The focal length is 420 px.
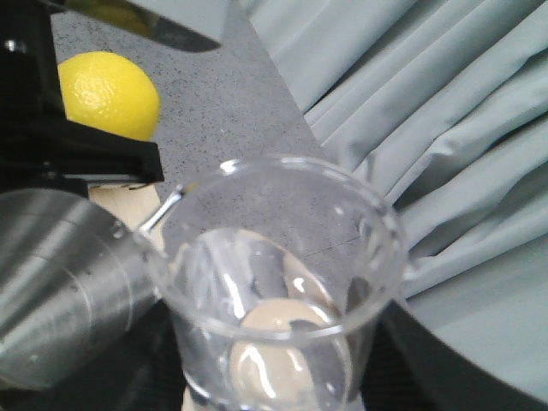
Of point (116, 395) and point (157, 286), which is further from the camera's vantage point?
point (157, 286)

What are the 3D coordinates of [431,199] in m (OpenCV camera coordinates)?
(0.181, 0.003, 0.494)

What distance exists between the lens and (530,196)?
0.446 m

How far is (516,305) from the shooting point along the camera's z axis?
48.0 centimetres

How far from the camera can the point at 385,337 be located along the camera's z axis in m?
0.086

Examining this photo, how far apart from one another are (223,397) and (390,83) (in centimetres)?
48.9

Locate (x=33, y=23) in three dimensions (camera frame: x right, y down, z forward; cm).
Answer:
(-6.9, -4.9, 12.0)

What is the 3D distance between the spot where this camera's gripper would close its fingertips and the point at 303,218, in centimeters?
3.4

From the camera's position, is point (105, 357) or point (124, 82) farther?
point (124, 82)

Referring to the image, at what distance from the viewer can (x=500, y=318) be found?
1.604 ft

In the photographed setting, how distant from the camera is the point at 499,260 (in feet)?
1.605

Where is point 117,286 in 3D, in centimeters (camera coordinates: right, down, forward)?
(-3.5, 2.0, 9.2)

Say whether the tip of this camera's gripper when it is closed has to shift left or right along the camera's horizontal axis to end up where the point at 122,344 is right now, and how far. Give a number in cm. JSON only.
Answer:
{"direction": "left", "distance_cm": 3.0}

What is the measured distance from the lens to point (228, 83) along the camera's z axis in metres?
0.501

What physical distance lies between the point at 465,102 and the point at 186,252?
1.425 ft

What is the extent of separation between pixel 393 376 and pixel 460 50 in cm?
47.1

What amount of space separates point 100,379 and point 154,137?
0.309m

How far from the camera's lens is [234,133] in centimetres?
45.2

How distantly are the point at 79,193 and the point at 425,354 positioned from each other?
0.369 ft

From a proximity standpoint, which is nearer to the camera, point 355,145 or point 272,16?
point 355,145

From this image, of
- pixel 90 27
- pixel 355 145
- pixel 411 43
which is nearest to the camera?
pixel 90 27

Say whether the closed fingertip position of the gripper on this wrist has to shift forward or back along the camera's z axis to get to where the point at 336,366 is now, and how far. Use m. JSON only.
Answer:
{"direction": "back", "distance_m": 0.037}

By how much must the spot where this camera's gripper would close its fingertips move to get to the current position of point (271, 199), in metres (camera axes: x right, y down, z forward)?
(-0.002, -0.031, 0.021)

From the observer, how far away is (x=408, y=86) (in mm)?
504

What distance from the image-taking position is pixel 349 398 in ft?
0.262

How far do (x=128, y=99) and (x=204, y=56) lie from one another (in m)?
0.278

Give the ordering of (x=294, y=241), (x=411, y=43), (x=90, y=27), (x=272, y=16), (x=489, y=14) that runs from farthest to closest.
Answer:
(x=272, y=16), (x=411, y=43), (x=489, y=14), (x=90, y=27), (x=294, y=241)
